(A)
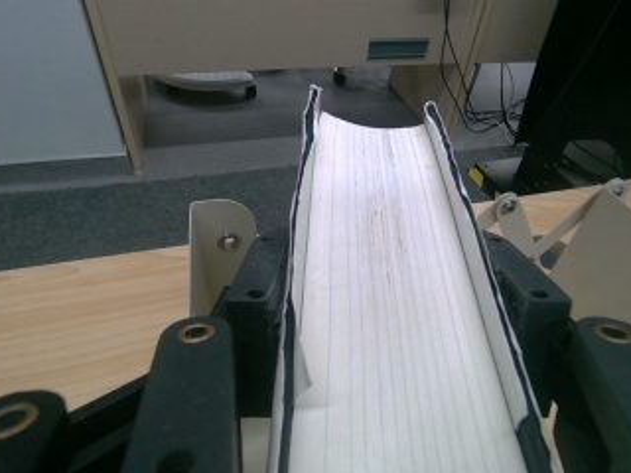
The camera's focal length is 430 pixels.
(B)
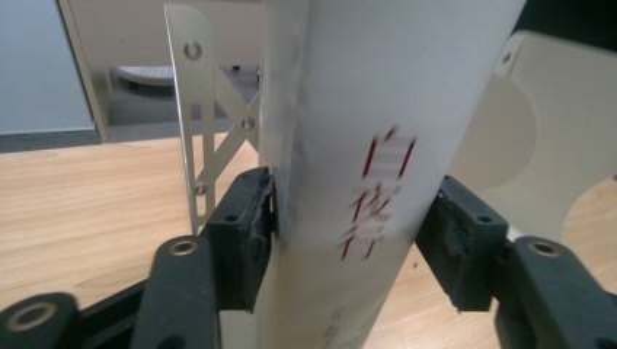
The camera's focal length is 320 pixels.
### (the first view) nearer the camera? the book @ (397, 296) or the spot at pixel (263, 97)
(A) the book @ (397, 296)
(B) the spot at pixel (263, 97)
A

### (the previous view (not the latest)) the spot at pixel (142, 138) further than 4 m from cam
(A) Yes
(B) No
B

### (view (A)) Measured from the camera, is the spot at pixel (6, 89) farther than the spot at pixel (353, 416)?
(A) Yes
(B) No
A

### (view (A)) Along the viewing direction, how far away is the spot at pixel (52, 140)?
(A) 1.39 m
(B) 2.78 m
A

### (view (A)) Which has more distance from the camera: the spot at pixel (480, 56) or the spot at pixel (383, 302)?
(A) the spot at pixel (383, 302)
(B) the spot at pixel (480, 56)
B

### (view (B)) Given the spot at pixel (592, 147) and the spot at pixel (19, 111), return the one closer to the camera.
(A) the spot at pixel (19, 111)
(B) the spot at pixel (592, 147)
B

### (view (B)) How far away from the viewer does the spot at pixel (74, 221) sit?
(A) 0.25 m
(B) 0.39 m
A

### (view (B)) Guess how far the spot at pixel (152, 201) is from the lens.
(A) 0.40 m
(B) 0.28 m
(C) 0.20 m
B

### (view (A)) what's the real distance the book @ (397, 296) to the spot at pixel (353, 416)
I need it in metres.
0.03 m

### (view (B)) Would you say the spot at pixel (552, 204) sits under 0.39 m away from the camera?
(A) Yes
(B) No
A

